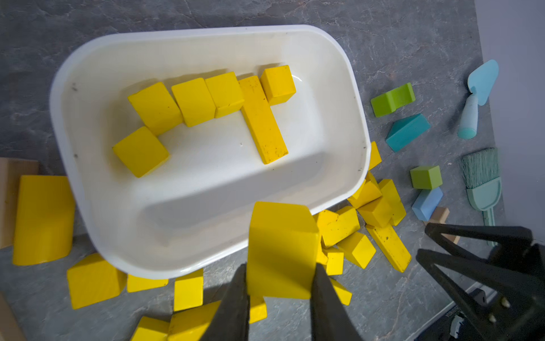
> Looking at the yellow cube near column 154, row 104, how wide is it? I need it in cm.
Roughly 3.0 centimeters.
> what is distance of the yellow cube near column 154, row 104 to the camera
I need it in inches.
Roughly 6.5 inches.
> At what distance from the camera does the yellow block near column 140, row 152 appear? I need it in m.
Roughly 0.161 meters.
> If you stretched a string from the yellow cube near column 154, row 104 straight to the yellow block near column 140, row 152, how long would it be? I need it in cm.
Roughly 4.0 centimeters.
